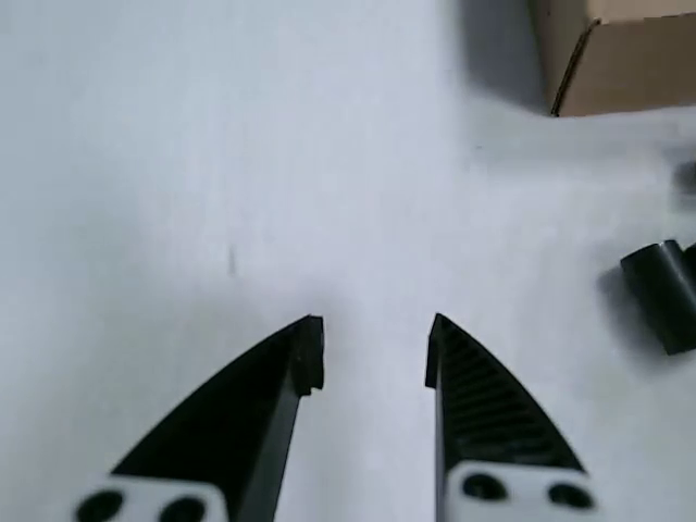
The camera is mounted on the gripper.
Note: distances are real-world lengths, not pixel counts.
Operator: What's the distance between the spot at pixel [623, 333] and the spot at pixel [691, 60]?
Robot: approx 93 millimeters
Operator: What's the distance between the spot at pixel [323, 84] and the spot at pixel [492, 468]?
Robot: approx 186 millimeters
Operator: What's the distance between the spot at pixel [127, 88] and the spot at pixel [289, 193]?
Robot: approx 108 millimeters
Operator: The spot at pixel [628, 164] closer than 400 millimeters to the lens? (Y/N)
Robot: Y
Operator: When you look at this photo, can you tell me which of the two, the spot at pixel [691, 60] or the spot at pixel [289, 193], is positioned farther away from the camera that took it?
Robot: I'd go with the spot at pixel [289, 193].
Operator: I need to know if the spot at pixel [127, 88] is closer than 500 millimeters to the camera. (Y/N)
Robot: Y
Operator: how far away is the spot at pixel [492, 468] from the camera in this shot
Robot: Its depth is about 77 millimeters.
